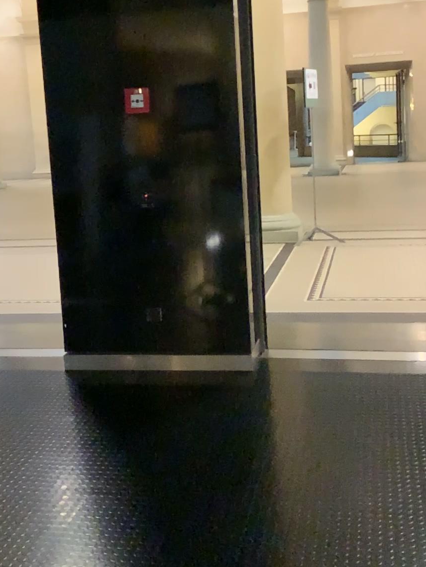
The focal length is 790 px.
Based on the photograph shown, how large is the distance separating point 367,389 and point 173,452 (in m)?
1.08

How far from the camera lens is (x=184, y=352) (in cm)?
462

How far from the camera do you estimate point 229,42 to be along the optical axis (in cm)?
392

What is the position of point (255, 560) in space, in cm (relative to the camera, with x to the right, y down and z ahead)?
(14, 88, 265)

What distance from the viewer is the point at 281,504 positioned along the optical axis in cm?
295

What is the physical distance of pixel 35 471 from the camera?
10.9 ft

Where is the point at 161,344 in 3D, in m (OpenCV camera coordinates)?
(-0.29, 0.35, 4.64)

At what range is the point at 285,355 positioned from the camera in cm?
479

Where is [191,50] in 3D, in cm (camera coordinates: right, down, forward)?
(-11, -120, 398)

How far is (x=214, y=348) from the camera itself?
15.0 ft

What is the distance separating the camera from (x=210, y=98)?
4035 millimetres

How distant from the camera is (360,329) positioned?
491 cm

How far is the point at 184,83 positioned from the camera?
4049mm
